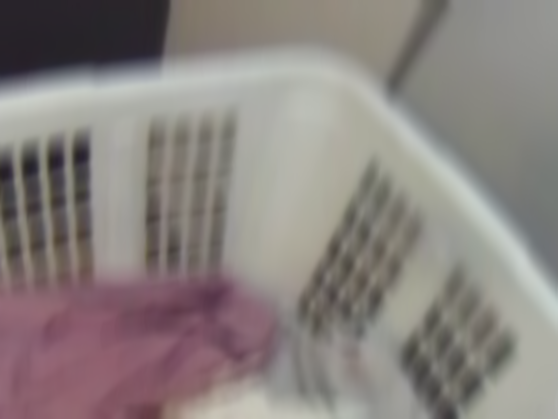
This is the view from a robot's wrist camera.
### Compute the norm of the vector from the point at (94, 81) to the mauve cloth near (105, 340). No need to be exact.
about 21cm

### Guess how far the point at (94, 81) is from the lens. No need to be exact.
about 46cm

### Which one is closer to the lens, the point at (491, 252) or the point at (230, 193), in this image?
the point at (491, 252)

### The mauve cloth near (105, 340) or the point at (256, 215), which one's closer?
the mauve cloth near (105, 340)

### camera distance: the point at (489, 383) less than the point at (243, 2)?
yes

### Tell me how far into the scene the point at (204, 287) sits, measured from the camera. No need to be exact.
about 58cm

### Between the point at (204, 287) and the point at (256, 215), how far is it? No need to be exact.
about 8cm

